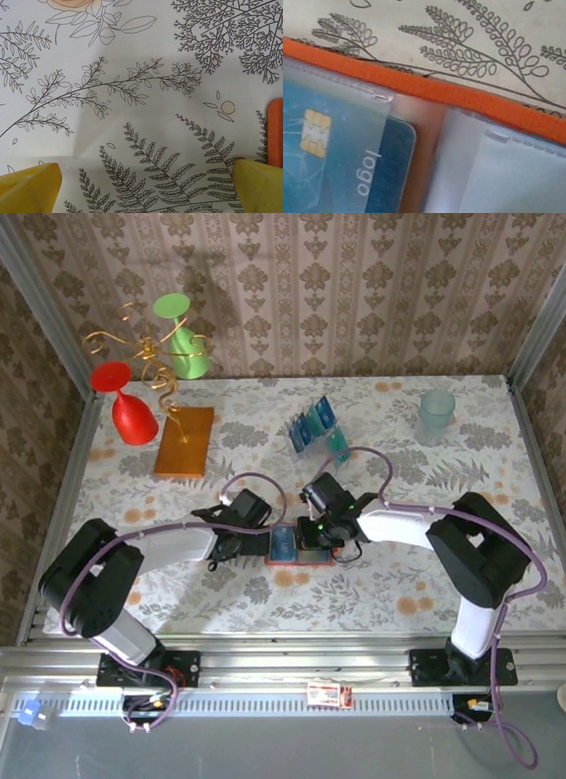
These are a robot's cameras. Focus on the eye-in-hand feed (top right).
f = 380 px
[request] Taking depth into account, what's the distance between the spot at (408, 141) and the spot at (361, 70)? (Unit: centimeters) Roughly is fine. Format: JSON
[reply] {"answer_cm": 2}
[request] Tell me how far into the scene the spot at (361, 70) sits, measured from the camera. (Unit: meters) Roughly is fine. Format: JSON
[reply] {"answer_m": 0.10}
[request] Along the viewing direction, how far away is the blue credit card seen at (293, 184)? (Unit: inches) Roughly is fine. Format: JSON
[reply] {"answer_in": 4}
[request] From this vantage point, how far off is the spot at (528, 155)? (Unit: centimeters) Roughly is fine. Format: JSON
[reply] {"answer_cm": 8}
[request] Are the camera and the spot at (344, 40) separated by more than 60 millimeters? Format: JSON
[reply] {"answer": true}
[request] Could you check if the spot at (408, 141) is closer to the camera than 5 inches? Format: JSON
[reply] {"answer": true}
